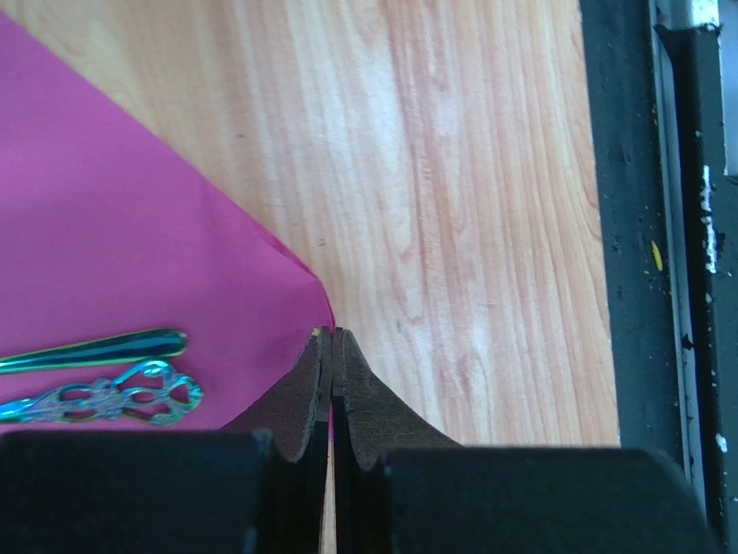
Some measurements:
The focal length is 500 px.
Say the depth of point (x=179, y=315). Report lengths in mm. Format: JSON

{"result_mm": 174}

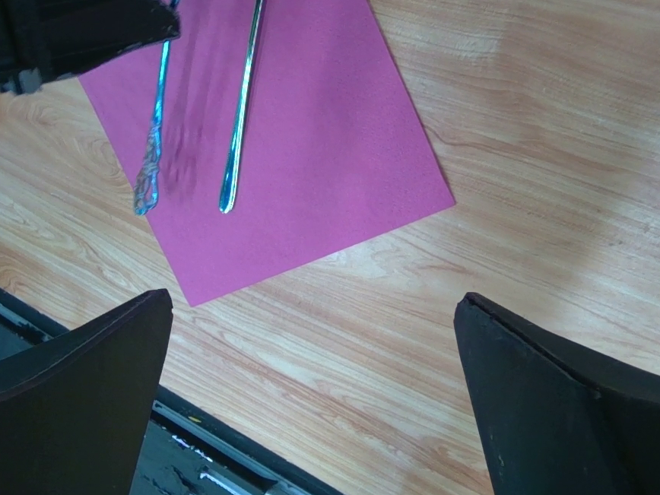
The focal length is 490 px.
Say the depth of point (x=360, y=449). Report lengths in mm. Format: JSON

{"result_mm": 325}

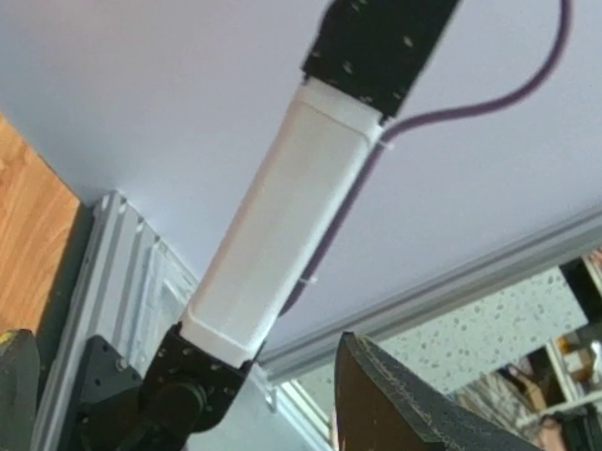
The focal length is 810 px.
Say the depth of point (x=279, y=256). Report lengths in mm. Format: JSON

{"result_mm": 509}

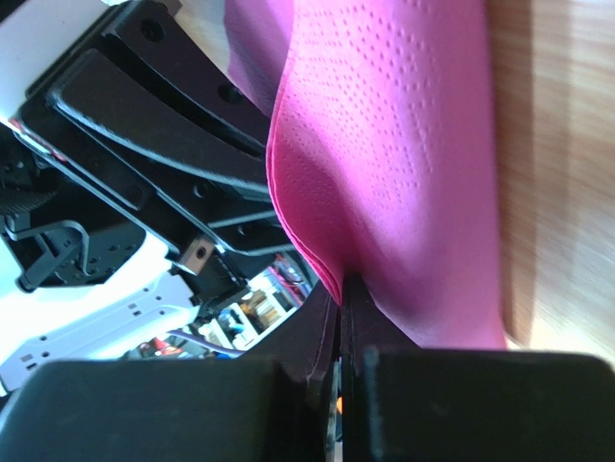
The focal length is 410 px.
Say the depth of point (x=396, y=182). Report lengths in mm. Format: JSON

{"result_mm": 96}

